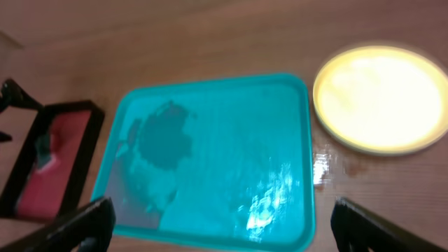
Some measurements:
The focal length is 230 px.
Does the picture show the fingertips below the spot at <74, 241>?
no
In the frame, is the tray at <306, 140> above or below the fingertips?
above
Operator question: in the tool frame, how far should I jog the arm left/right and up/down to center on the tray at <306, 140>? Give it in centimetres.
right by 13.7, down by 10.6
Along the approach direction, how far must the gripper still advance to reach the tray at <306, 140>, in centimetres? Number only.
25.7
